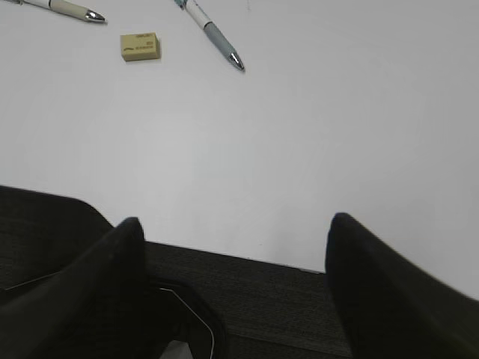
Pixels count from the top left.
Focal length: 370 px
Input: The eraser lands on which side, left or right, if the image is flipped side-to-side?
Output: right
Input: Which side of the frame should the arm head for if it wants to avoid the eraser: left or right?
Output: right
